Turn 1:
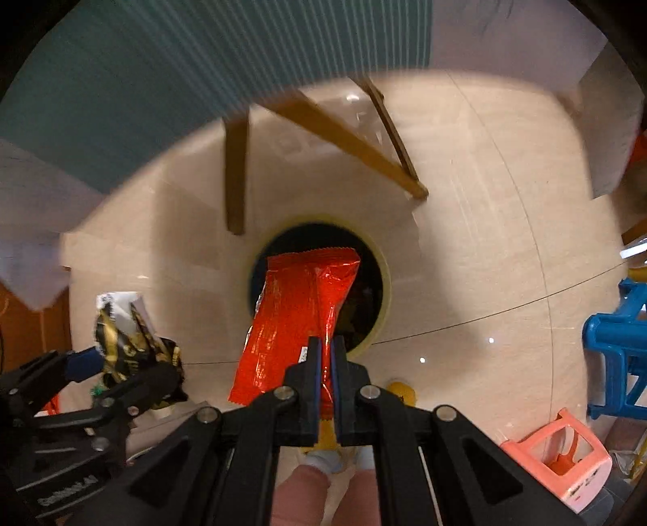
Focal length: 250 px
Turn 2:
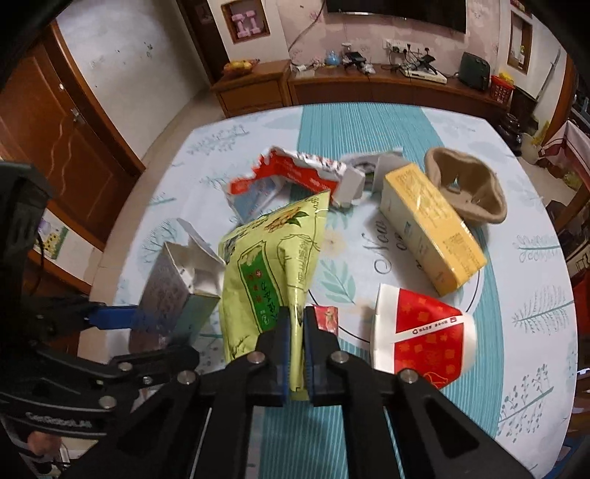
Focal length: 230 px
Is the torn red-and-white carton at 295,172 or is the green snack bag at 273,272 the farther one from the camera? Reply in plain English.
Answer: Ranking the torn red-and-white carton at 295,172 and the green snack bag at 273,272 by depth, the farther comes out as the torn red-and-white carton.
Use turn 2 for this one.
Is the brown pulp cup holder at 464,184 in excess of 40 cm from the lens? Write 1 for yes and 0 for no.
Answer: 0
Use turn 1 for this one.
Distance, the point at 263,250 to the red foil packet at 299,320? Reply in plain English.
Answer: As the crow flies, the point at 263,250 to the red foil packet at 299,320 is 27.8 cm.
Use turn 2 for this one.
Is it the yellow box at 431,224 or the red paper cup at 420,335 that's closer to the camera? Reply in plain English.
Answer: Of the yellow box at 431,224 and the red paper cup at 420,335, the one in front from the camera's view is the red paper cup.
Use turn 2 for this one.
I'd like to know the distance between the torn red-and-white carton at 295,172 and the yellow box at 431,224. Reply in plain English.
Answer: The Euclidean distance from the torn red-and-white carton at 295,172 to the yellow box at 431,224 measures 14.5 cm.
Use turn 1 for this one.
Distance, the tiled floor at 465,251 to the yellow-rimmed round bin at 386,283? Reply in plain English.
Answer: In the real scene, the tiled floor at 465,251 and the yellow-rimmed round bin at 386,283 are separated by 33.7 cm, point to point.
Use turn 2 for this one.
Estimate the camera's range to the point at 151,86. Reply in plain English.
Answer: The point at 151,86 sits 148.8 cm from the camera.
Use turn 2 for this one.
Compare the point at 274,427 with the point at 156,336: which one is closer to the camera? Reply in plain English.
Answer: Of the point at 274,427 and the point at 156,336, the shallower in depth is the point at 156,336.
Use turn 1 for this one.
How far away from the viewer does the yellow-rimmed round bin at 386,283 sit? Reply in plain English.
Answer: From where the picture was taken, the yellow-rimmed round bin at 386,283 is about 33.3 cm away.
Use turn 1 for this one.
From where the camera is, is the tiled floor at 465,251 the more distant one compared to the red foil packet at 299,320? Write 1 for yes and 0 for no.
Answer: 1
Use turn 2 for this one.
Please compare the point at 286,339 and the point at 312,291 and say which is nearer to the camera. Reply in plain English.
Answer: Of the point at 312,291 and the point at 286,339, the one nearer the lens is the point at 286,339.
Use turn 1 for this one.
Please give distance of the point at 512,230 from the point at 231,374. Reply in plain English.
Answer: Going straight from the point at 512,230 to the point at 231,374 covers 87.2 cm.
